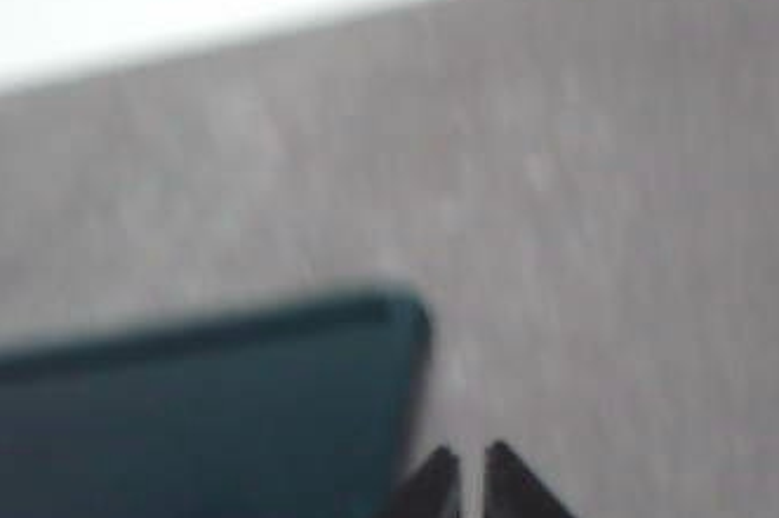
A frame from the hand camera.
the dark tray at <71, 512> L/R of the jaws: left
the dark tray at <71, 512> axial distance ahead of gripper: 20.1 cm
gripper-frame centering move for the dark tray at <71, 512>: 13.6 cm to the left / 15.2 cm down
